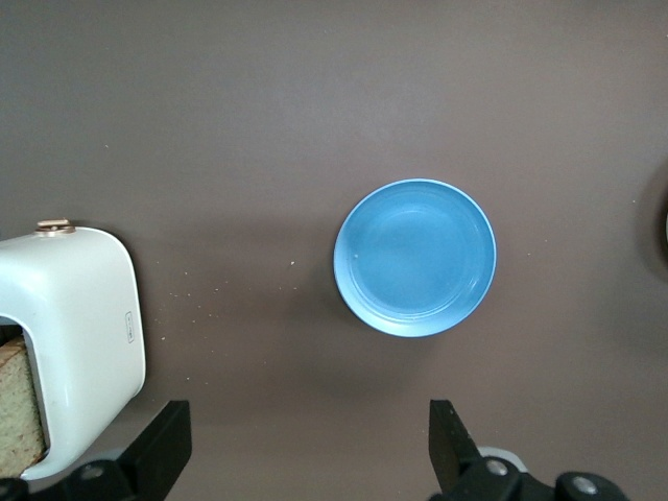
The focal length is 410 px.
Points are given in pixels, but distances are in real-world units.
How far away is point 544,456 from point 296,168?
547 millimetres

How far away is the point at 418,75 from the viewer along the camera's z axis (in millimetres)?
470

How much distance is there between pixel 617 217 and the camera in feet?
1.70

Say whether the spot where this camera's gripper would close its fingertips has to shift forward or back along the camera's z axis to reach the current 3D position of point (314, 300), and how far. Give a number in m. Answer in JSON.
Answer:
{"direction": "forward", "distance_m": 0.362}

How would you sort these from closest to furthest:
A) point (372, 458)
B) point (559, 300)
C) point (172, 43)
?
1. point (172, 43)
2. point (559, 300)
3. point (372, 458)

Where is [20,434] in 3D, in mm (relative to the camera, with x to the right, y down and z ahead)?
(-286, 163, 363)

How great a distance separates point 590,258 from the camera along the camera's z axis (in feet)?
1.73

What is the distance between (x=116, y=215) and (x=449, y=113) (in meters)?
0.42

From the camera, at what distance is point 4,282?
0.34 meters

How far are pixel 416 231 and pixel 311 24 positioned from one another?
26.9 centimetres

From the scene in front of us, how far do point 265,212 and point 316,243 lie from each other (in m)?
0.07

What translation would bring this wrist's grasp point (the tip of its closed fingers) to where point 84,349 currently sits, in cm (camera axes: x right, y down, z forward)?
(-23.6, 3.0, 22.6)

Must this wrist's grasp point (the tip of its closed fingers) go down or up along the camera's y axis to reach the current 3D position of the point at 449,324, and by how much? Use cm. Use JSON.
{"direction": "down", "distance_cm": 2.6}

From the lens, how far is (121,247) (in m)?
0.48

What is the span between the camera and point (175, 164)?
0.48 meters

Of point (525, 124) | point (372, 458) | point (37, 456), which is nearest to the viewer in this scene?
point (37, 456)

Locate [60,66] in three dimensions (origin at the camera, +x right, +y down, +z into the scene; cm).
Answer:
(-31.4, -21.3, 45.4)

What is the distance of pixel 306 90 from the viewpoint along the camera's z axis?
0.47m

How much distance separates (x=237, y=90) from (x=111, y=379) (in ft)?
1.16

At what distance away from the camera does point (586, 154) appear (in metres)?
0.50

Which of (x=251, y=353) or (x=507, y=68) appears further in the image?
(x=251, y=353)

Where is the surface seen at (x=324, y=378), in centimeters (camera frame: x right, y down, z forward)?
(-1.8, 16.9, 55.1)

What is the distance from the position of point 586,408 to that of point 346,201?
458 millimetres

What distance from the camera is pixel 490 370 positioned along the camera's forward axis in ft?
1.83

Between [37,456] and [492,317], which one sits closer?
[37,456]

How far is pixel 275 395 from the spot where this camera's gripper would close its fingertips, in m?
0.42

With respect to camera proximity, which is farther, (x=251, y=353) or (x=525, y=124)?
(x=251, y=353)
